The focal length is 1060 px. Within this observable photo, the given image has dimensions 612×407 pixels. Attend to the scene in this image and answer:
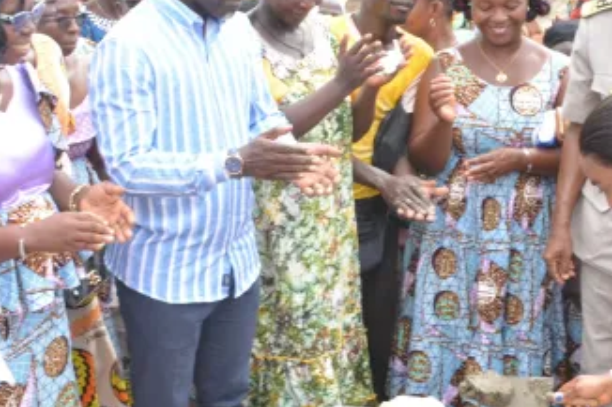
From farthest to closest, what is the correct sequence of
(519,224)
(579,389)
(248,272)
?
1. (519,224)
2. (248,272)
3. (579,389)

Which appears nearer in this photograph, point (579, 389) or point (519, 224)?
point (579, 389)

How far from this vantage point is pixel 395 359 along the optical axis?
4388 mm

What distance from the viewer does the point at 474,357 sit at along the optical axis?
4.16 m

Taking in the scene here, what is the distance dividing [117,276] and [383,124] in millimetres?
1383

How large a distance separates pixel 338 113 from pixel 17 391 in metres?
1.45

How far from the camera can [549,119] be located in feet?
12.8

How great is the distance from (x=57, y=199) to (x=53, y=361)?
483 mm

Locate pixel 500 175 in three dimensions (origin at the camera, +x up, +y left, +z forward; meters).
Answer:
(0.11, -0.73, 3.97)

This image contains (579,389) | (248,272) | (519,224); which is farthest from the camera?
(519,224)

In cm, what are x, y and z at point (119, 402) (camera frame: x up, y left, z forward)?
(-75, 69, 404)

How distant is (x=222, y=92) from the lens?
327 centimetres

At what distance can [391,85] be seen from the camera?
4218mm

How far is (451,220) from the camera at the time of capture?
4.08m

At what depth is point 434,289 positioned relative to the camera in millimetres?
4165

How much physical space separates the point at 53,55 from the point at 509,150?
1.65 meters

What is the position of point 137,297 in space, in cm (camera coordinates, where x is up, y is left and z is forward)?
(-28, 50, 324)

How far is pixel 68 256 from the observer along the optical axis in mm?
3257

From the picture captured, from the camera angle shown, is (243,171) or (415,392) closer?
(243,171)

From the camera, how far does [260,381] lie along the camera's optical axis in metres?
3.89

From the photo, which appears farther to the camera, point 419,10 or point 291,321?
point 419,10

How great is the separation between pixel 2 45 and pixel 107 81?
0.30 m

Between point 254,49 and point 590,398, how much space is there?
1.57 m
